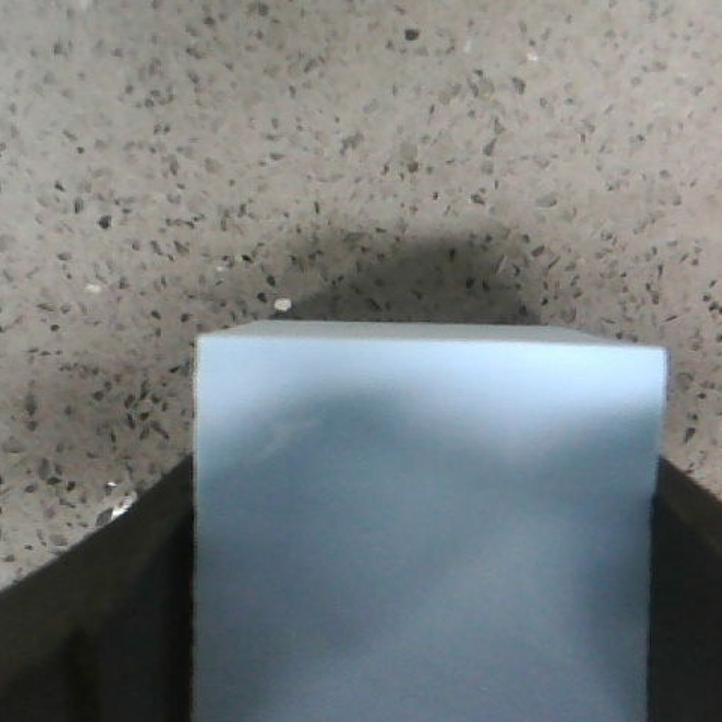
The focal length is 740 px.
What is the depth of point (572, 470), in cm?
9.8
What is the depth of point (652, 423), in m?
0.099
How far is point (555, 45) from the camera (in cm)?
15.8
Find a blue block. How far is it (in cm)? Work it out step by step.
Pixel: (423, 495)
Edges: (198, 520), (649, 524)
Span in pixels = √((649 − 198)² + (524 − 520)²) = 451 px
Actual span ≈ 5.9 cm
Distance from the camera = focal length × actual span ÷ span in pixels = 740 × 5.9 ÷ 451 = 9.7 cm
